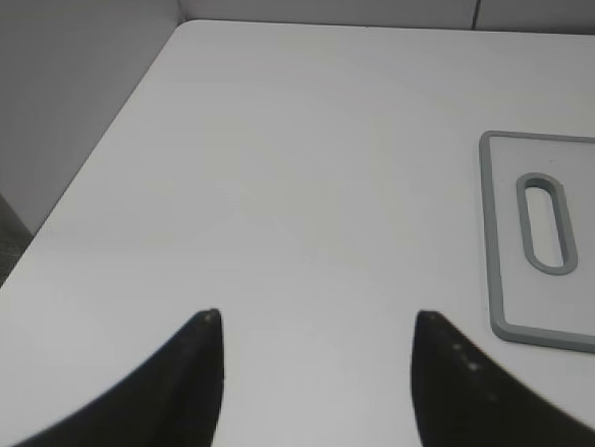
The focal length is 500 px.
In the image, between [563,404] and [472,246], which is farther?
[472,246]

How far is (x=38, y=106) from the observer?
1.456 feet

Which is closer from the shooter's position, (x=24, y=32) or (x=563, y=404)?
(x=563, y=404)

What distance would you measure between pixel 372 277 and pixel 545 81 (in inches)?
13.24

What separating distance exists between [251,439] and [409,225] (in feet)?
0.711

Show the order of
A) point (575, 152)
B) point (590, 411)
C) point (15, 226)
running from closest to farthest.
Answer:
point (590, 411), point (15, 226), point (575, 152)

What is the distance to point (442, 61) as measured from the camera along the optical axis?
0.598 meters

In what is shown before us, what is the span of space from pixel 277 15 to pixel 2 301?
1.584 feet

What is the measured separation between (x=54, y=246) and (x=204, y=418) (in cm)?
39.7

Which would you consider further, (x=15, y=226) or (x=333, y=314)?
(x=15, y=226)

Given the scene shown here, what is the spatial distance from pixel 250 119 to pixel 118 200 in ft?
0.539

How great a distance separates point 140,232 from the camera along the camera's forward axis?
452 mm

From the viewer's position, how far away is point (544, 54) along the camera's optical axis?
1.946 feet

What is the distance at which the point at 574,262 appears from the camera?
0.391 m

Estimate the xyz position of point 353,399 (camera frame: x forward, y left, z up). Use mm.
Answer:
(342, -38, -119)

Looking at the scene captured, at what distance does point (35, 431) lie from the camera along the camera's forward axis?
0.343 meters

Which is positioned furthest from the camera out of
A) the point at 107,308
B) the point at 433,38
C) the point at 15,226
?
the point at 433,38

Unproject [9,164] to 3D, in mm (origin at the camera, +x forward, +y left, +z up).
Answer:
(420, 237, 48)

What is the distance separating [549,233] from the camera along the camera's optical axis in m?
0.419

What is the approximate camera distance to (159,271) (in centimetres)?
42.2

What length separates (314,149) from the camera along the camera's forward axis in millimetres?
510

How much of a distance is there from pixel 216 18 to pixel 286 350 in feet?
1.675

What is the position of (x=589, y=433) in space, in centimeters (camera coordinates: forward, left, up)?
(7.2, -4.2, -3.0)
